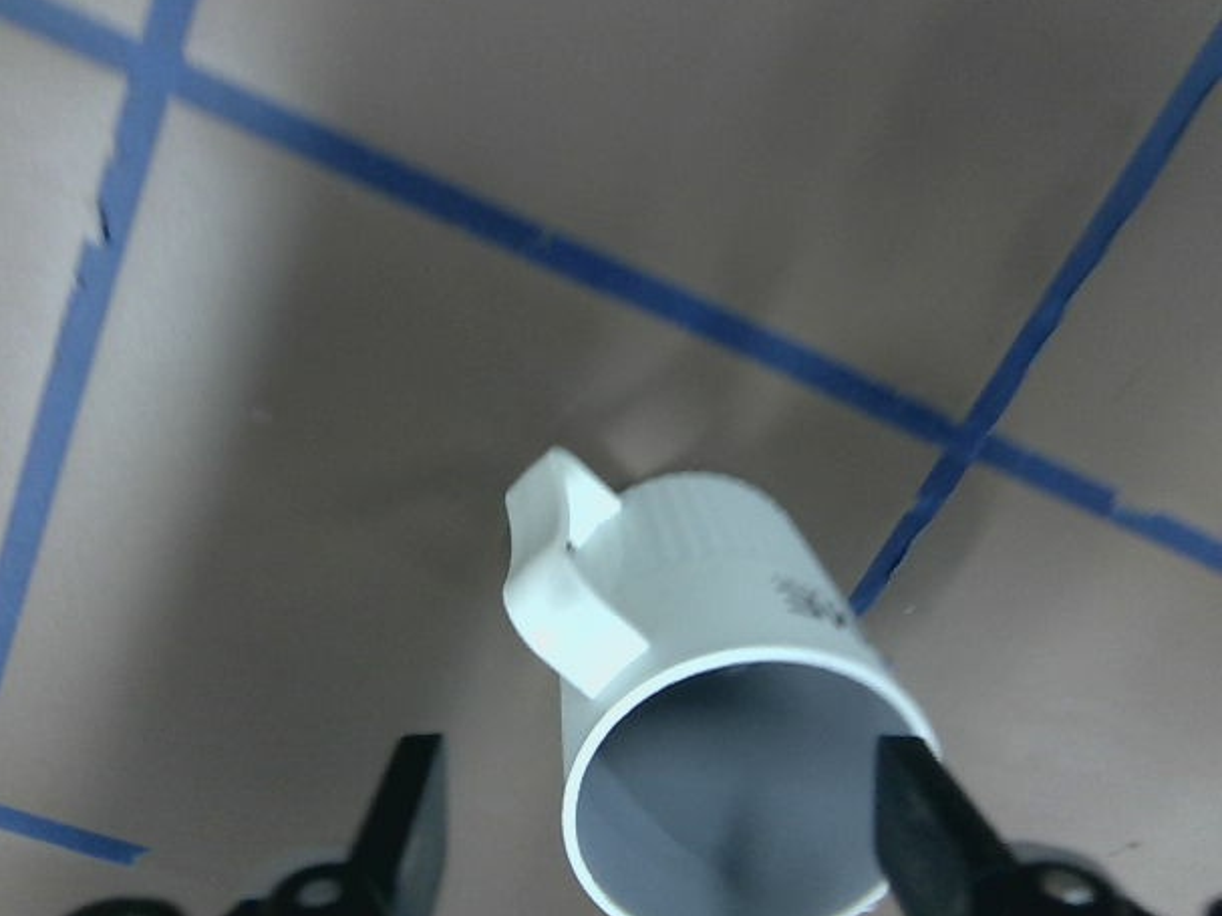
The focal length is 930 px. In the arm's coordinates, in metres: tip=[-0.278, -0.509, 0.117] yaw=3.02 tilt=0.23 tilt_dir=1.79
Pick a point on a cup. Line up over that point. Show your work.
Cup: pixel (669, 810)
Going straight down, the gripper lands at: (630, 667)
Gap right in the picture ≈ 0.013 m
Gap up in the picture ≈ -0.066 m
Picture right, in the arm's axes = (cos(yaw), sin(yaw)) = (cos(3.02), sin(3.02)) = (-0.993, 0.121)
Picture up, in the arm's axes = (-sin(yaw), cos(yaw)) = (-0.121, -0.993)
Move = gap right × picture right + gap up × picture up = 0.013 × (-0.993, 0.121) + (-0.066) × (-0.121, -0.993) = (-0.005, 0.067) m
New position = tip + move = (-0.278, -0.509) + (-0.005, 0.067) = (-0.283, -0.442) m
Distance to move = √((-0.005)² + 0.067²) = 0.067 m
Lined up before the move (within 0.02 m)? 0.067 ≥ 0.02, so no
